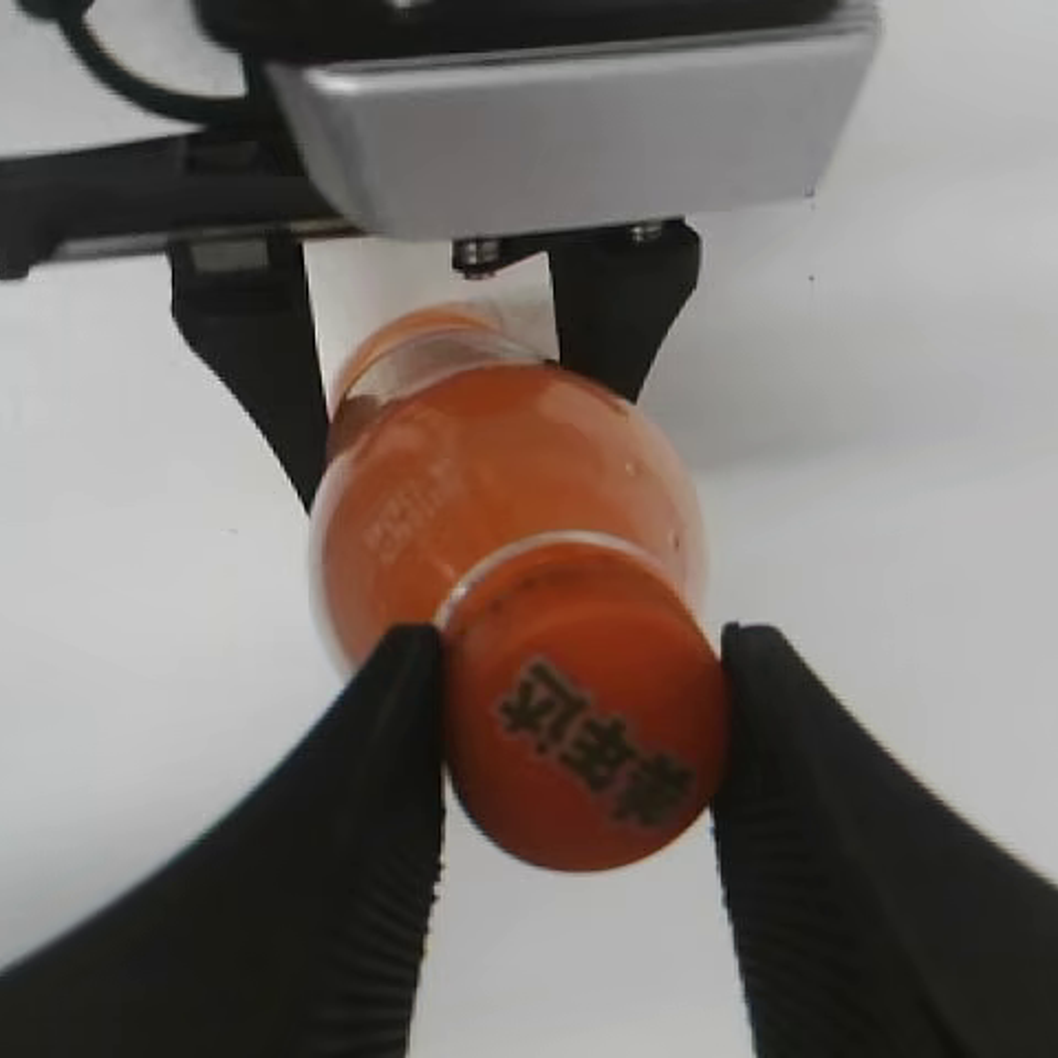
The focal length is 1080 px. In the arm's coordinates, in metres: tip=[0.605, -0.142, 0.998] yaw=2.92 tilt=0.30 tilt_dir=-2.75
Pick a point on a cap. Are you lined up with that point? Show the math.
Cap: pixel (587, 739)
Where the gripper would land: (585, 715)
Offset right in the picture ~ -0.004 m
Offset up in the picture ~ 0.004 m
Picture right, in the arm's axes = (cos(yaw), sin(yaw)) = (cos(2.92), sin(2.92)) = (-0.976, 0.220)
Picture up, in the arm's axes = (-sin(yaw), cos(yaw)) = (-0.220, -0.976)
Move = offset right * picture right + offset up * picture up = -0.004 * (-0.976, 0.220) + 0.004 * (-0.220, -0.976) = (0.003, -0.005) m
Goal = tip + move = (0.605, -0.142) + (0.003, -0.005) = (0.608, -0.147) m
Distance to move = sqrt(0.003**2 + (-0.005)**2) = 0.006 m
Lined up (within 0.02 m)? 0.006 < 0.02, so yes
